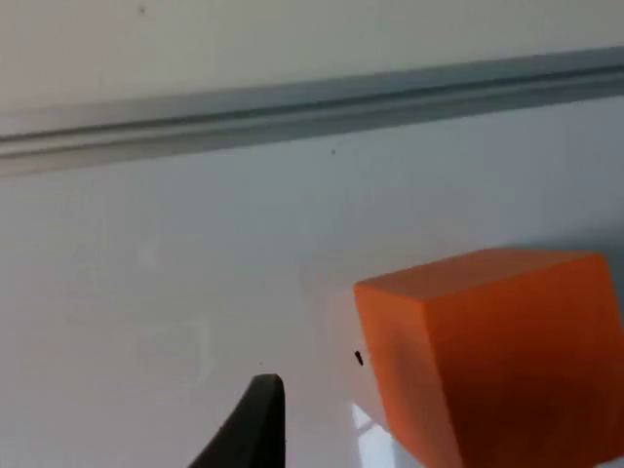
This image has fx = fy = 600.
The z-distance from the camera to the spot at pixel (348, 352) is 0.188 m.
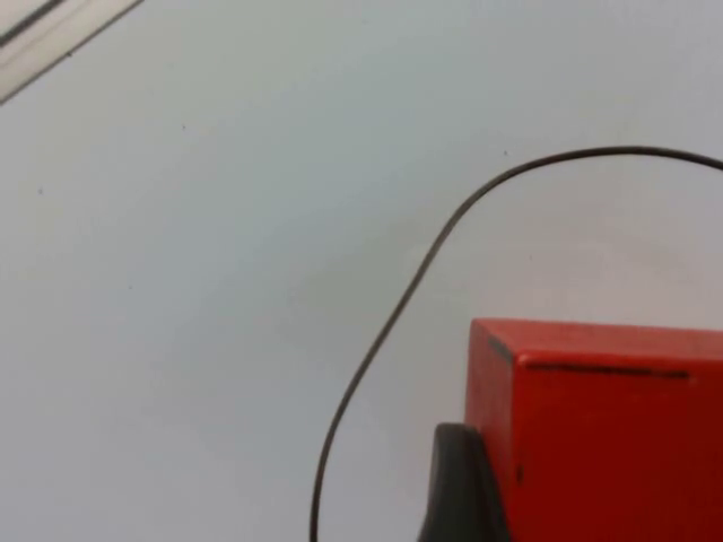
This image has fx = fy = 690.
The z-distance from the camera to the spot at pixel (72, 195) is 0.150 m.
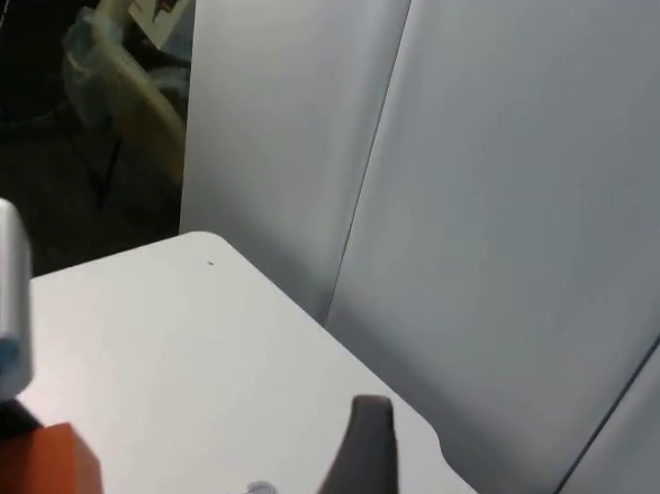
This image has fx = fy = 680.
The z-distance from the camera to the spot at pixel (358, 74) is 0.845 m.
